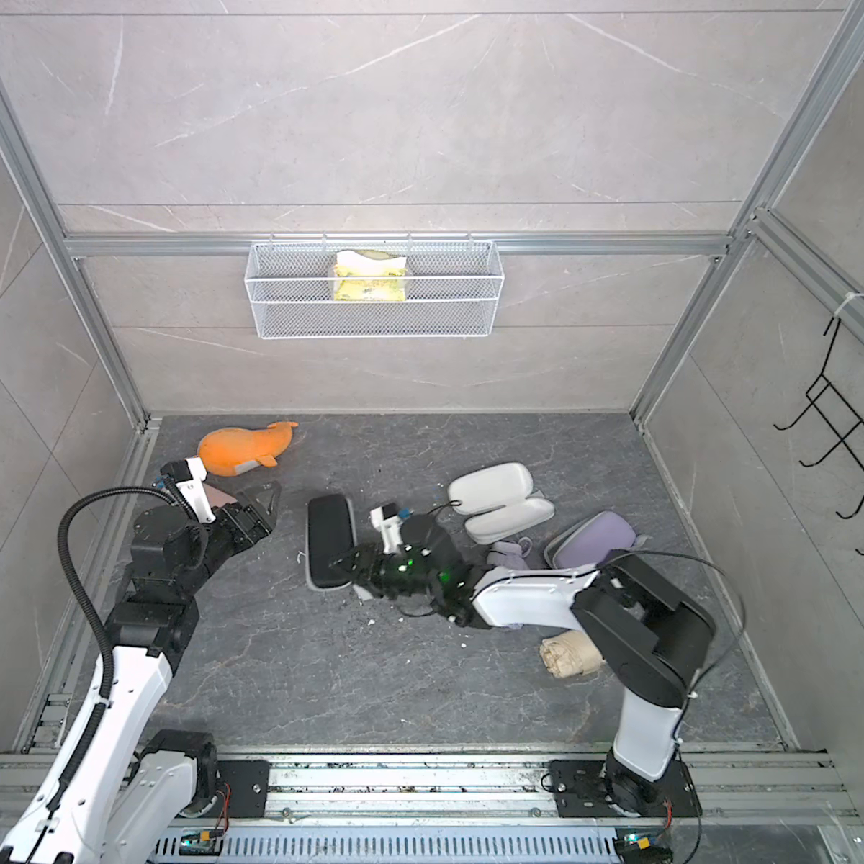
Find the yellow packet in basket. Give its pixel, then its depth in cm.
(360, 274), 88.8 cm
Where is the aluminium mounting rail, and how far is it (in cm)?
(729, 790), 76.7 cm
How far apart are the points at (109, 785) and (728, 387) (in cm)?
113.4
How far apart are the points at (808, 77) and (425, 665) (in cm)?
104.9
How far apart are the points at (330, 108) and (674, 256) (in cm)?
66.7
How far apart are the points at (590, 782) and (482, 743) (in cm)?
15.5
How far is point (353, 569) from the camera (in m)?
0.809
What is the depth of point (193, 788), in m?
0.642
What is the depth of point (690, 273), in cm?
99.5
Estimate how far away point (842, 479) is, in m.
0.764
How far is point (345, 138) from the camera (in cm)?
81.1
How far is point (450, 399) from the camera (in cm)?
124.8
